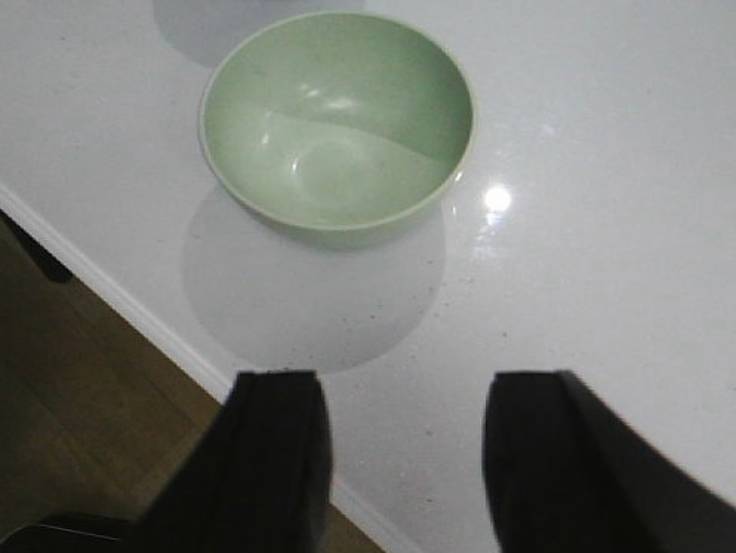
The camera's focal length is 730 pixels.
(1) Which one is more distant from the lens: the spot at pixel (174,532) or the spot at pixel (99,101)?
Solution: The spot at pixel (99,101).
(2) Which object, the spot at pixel (647,237) or the spot at pixel (77,479), has more distance to the camera?
Solution: The spot at pixel (77,479).
(3) What depth would a depth sensor at the camera report for the spot at pixel (643,172)? Roughly is fine.
Solution: 404 millimeters.
